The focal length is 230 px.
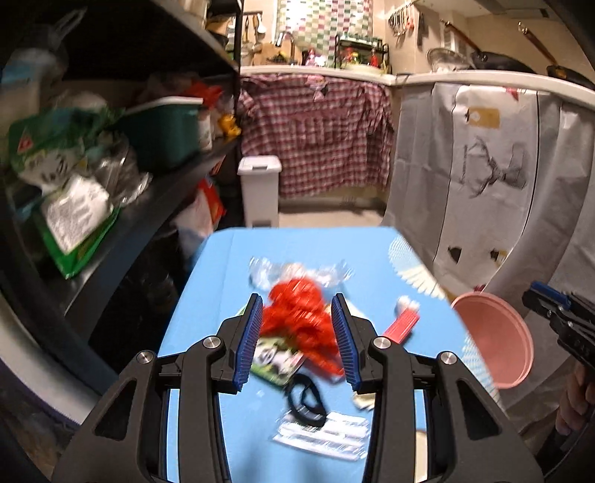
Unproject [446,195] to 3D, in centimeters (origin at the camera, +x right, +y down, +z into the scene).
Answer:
(51.1, -16.1, 65.5)

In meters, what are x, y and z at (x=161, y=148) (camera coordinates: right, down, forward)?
(-0.289, -0.200, 0.395)

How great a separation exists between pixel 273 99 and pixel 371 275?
98.4 cm

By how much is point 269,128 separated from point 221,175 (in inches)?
13.57

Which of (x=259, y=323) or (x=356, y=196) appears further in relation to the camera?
(x=356, y=196)

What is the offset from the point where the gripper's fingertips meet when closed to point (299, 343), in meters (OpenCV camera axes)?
(0.002, 0.085, 0.123)

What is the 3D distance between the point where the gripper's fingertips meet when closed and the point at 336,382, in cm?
18.1

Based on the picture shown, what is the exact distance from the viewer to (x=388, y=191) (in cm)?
119.4

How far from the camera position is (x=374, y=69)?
1004mm

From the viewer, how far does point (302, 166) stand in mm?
1173

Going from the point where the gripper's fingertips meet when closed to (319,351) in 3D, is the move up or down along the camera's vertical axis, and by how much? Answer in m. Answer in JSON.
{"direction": "down", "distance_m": 0.094}

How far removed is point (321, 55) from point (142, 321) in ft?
6.267

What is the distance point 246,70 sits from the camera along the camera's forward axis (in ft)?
2.892

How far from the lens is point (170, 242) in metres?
0.503

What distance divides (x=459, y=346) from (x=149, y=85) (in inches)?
39.37

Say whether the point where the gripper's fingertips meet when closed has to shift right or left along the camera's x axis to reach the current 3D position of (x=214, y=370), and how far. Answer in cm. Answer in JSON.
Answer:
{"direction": "left", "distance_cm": 2.7}

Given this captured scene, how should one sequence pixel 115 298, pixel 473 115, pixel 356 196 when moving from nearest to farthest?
pixel 115 298 → pixel 473 115 → pixel 356 196

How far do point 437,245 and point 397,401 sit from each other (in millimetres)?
851

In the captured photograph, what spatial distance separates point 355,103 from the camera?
1013mm

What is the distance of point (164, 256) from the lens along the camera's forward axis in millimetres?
501

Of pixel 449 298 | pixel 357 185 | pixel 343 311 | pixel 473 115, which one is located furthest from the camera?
pixel 357 185

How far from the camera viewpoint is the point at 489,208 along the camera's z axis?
1.554 ft

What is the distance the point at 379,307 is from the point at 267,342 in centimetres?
19.0

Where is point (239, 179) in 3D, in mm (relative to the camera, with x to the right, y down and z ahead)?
(-275, -295, 1025)

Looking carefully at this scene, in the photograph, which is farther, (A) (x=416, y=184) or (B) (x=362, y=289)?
(A) (x=416, y=184)

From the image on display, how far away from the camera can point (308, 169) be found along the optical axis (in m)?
1.186

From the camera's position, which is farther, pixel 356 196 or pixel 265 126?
pixel 356 196
